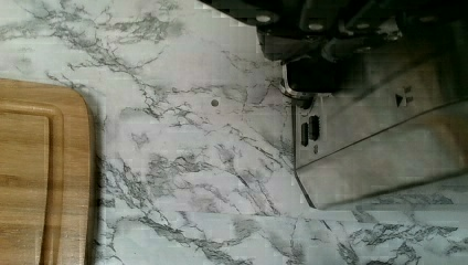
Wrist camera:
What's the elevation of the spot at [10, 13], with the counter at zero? Roughly 0.0 centimetres.
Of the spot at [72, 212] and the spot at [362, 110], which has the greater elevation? The spot at [362, 110].
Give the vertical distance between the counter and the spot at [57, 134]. Roughly 1.8 centimetres.
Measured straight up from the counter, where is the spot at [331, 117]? Roughly 8.4 centimetres.
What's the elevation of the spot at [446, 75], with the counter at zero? Roughly 16.1 centimetres.
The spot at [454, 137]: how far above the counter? Roughly 15.5 centimetres.
